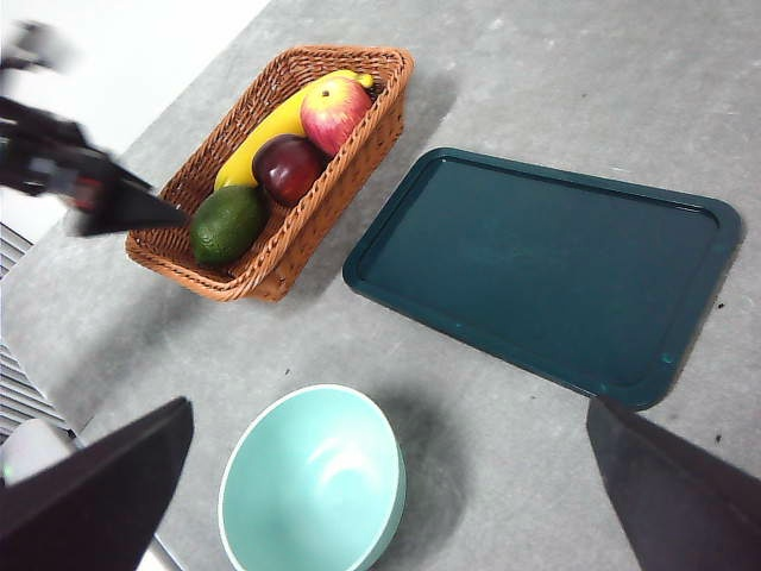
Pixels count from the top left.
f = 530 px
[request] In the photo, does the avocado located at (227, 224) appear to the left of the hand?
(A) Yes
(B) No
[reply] (A) Yes
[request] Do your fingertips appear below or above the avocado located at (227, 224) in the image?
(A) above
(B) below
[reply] (B) below
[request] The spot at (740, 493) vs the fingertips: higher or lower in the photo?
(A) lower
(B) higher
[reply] (A) lower
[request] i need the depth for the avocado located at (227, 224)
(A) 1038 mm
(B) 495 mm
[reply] (B) 495 mm
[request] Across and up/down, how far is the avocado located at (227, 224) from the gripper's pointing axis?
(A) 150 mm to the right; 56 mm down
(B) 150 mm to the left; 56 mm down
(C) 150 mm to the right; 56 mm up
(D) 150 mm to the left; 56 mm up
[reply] (B) 150 mm to the left; 56 mm down
